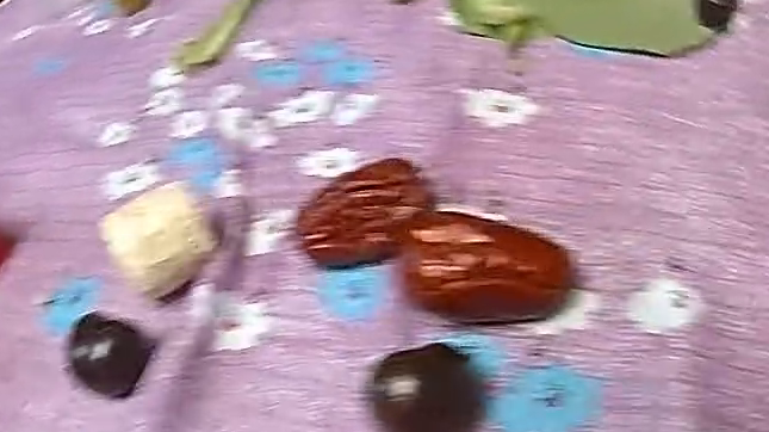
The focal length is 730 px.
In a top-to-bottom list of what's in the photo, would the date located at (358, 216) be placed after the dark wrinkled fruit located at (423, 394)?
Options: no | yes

no

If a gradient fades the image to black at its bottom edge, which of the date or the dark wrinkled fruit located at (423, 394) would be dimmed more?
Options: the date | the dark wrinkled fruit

the dark wrinkled fruit

